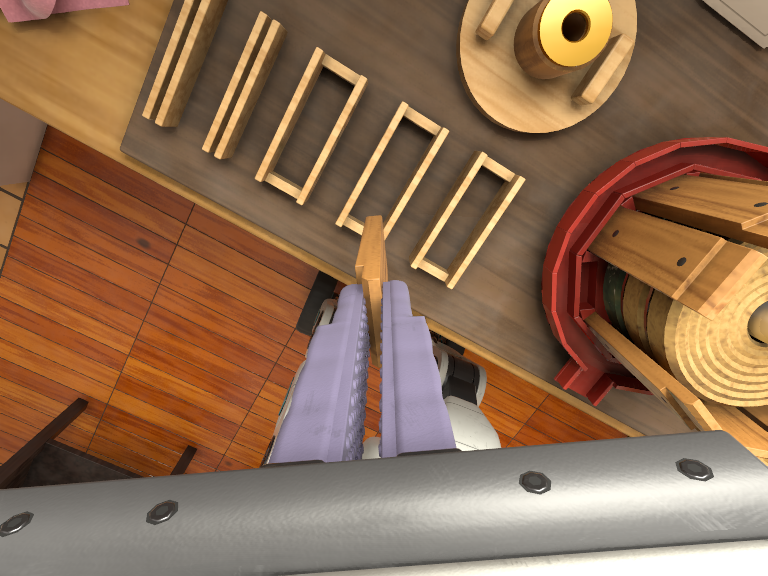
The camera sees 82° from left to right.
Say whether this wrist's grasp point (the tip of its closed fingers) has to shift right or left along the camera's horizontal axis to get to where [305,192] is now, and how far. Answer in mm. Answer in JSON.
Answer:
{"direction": "left", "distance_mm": 61}

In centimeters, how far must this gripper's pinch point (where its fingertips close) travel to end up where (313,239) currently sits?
21.7

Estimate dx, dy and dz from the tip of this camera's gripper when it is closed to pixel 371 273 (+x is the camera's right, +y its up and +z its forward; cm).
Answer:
(-0.2, 1.5, -1.8)

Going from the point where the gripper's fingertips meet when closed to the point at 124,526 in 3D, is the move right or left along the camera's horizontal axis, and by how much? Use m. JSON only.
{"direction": "left", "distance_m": 0.036}

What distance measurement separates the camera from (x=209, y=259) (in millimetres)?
1307

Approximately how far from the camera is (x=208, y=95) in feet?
1.207

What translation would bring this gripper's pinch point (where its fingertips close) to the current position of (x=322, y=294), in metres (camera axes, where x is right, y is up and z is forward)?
(-0.155, -0.008, 0.932)

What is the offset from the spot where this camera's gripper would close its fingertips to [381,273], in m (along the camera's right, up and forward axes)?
(0.002, 0.015, -0.004)

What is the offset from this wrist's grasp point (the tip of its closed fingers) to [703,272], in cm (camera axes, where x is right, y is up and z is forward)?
(18.9, 1.8, 4.8)

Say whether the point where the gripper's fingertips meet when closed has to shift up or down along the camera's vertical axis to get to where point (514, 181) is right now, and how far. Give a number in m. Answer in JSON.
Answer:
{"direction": "up", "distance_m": 0.098}

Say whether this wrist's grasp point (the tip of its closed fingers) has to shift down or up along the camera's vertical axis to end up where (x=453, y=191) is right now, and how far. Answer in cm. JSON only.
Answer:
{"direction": "up", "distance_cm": 9.2}

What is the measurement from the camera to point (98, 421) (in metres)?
1.492

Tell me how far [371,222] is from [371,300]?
0.125 meters

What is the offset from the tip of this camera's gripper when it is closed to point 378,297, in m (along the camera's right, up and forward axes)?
(0.001, 0.005, -0.023)

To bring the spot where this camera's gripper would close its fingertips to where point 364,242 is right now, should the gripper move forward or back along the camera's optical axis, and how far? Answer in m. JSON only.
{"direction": "forward", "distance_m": 0.038}

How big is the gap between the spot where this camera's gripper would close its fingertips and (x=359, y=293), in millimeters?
19

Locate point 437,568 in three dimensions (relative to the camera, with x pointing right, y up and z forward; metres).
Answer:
(0.007, -0.036, 0.056)

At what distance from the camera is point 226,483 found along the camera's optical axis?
74 mm
